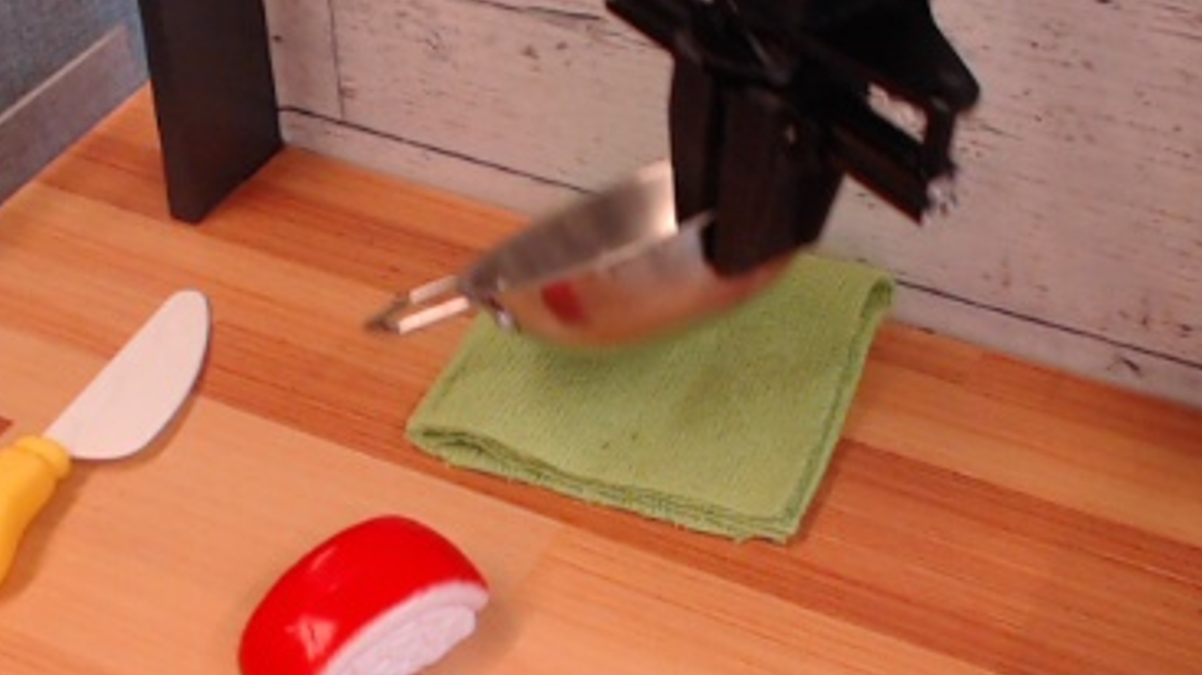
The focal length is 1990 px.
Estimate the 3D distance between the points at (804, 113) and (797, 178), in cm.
1.7
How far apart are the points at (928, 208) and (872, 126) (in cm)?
2.3
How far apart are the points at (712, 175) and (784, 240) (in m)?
0.022
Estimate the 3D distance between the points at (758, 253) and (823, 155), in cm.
2.9
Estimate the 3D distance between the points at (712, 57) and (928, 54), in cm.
5.0
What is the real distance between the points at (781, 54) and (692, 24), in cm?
2.0
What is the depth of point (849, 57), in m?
0.390
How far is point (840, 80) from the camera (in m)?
0.404
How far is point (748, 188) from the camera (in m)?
0.424
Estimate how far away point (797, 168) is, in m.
0.413
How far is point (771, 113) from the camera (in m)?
0.406
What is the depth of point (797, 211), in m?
0.439
